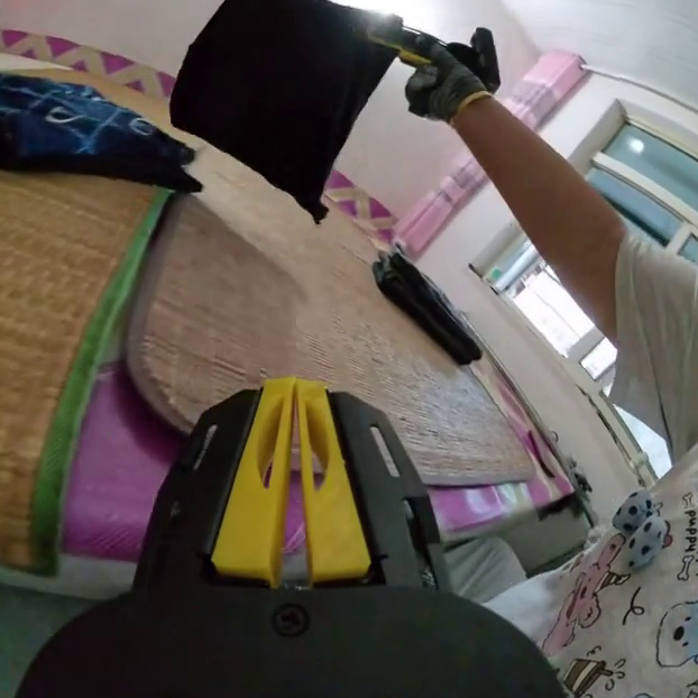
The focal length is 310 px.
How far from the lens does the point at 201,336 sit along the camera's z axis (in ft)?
0.874

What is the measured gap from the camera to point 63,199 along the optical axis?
0.238 m

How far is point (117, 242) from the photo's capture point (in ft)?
0.850

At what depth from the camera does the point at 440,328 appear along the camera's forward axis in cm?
90.9

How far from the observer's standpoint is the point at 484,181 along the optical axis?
2053mm
